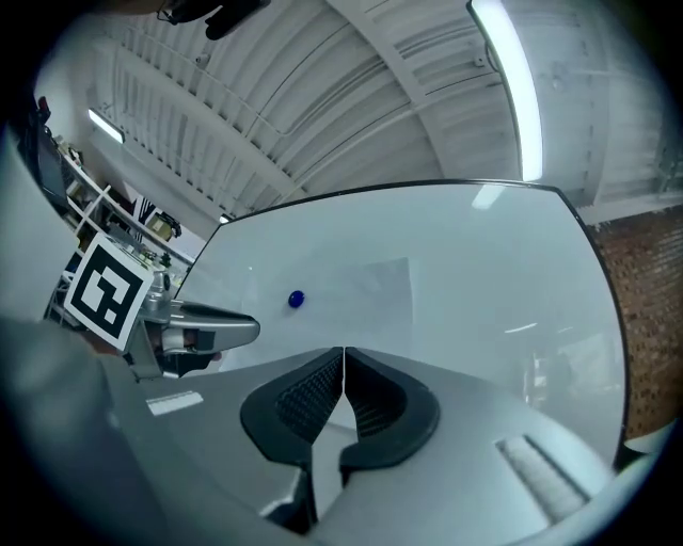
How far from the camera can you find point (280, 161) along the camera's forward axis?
1.487m

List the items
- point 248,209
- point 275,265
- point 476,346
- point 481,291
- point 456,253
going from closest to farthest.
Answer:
point 476,346
point 481,291
point 456,253
point 275,265
point 248,209

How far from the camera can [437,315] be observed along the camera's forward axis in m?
0.173

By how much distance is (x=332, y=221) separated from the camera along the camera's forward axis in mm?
336

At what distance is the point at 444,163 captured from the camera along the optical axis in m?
1.019

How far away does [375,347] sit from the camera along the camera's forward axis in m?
0.178

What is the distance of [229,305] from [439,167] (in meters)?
1.735

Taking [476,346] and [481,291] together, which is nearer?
[476,346]

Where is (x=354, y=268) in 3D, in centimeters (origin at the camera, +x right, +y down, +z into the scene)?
(1.9, -0.3, 25.0)

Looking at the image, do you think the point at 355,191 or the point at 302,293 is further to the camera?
the point at 355,191

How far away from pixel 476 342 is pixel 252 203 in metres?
2.725

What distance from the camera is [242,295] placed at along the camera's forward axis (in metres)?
0.311

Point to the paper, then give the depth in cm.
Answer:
[364, 294], 22.0 cm

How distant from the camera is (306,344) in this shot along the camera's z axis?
0.207 meters

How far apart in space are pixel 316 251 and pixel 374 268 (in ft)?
0.398

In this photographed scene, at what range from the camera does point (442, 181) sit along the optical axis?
29.2 cm

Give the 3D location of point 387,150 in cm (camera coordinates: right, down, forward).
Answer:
(39.1, -104.3, 118.8)

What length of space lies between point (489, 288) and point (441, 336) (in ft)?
0.298
